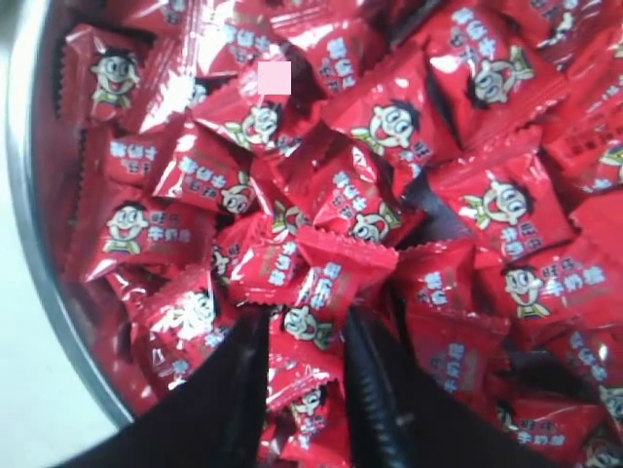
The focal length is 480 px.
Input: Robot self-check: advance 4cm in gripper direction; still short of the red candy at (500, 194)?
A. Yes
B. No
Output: B
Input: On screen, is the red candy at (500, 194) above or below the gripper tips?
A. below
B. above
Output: B
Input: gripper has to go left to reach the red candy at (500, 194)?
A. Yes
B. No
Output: B
